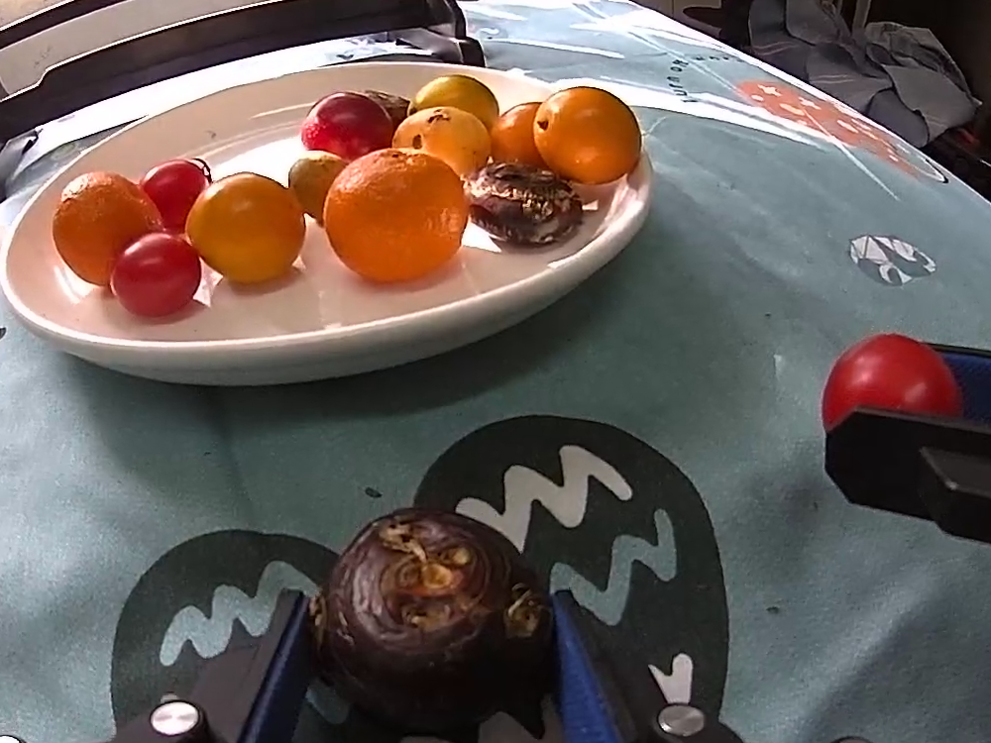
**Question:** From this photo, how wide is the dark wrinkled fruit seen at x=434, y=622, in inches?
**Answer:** 2 inches.

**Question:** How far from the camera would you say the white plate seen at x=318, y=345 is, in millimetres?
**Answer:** 132 millimetres.

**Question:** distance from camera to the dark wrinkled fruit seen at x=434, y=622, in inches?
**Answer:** 4 inches.

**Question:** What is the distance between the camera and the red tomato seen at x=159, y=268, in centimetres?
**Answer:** 17 centimetres.

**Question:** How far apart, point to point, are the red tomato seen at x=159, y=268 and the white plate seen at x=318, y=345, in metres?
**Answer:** 0.08 metres.

